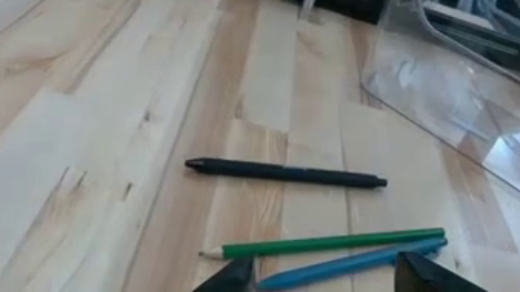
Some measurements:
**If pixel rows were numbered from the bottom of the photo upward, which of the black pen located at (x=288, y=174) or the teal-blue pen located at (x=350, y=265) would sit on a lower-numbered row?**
the teal-blue pen

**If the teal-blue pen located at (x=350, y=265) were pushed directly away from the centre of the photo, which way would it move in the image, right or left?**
right

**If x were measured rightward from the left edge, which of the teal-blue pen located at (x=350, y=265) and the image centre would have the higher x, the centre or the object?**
the object

